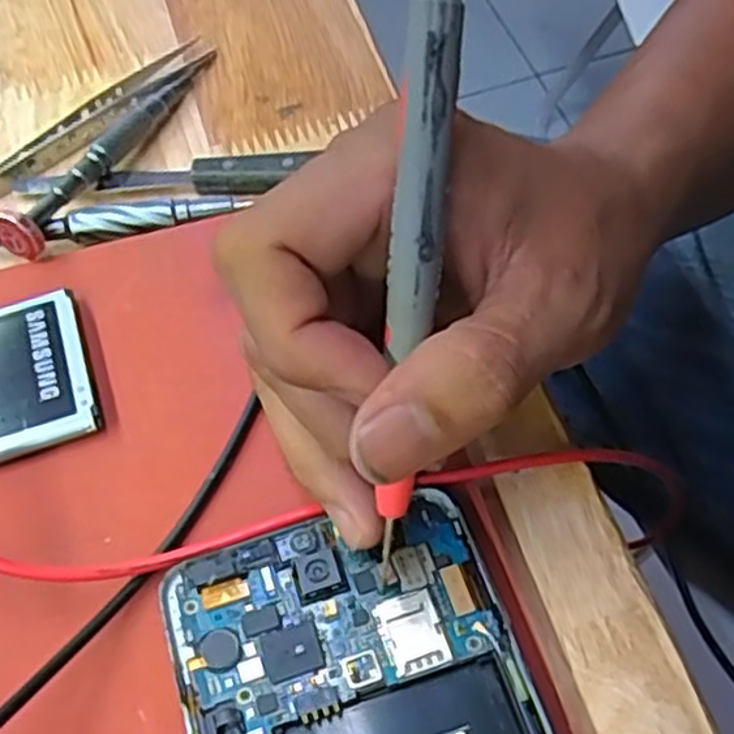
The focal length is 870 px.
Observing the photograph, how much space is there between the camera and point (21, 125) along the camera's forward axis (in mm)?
336

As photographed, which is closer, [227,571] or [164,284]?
[227,571]

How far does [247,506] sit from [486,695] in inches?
3.08

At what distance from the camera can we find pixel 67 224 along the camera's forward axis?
292 mm

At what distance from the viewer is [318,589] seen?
20.8 centimetres

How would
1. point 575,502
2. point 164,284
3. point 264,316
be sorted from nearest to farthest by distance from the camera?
point 264,316 < point 575,502 < point 164,284

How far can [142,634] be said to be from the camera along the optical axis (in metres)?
0.210

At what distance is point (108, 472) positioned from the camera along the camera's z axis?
0.240 metres

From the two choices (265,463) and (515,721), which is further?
(265,463)

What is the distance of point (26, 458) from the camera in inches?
9.54

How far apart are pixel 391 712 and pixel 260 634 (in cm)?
3.6

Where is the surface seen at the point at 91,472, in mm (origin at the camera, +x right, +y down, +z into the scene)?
(-75, 30, 240)

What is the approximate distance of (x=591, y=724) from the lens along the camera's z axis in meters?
0.199

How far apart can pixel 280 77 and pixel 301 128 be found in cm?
3.1

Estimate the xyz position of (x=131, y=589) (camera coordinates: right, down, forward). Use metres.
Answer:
(-0.058, 0.056, 0.215)

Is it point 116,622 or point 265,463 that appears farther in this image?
point 265,463

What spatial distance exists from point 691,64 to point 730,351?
211mm

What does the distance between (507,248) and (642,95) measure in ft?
0.359

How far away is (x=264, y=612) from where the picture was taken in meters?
0.207

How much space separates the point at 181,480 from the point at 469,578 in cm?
8.2

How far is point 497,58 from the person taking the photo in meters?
1.499

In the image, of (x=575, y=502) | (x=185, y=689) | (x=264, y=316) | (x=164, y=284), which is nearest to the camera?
(x=264, y=316)

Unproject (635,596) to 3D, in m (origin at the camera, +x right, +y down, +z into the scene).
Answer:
(0.068, 0.059, 0.216)
